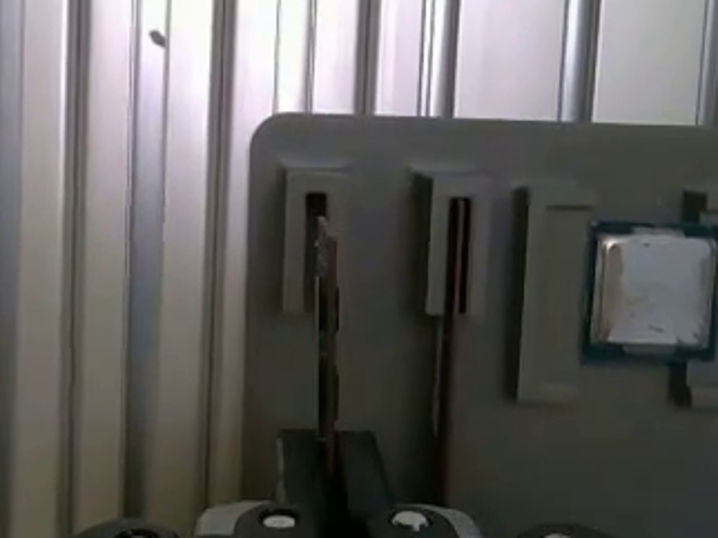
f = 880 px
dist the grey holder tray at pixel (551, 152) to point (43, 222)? 5.5 inches
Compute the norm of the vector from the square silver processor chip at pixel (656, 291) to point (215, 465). 5.1 inches
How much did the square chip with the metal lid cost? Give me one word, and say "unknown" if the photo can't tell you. Unknown
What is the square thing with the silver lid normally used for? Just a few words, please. Running a computer's calculations
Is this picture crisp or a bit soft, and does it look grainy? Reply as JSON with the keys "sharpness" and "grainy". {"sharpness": "a bit soft", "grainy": true}
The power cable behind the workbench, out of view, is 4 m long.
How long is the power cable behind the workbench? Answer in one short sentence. The power cable is 4 m long.
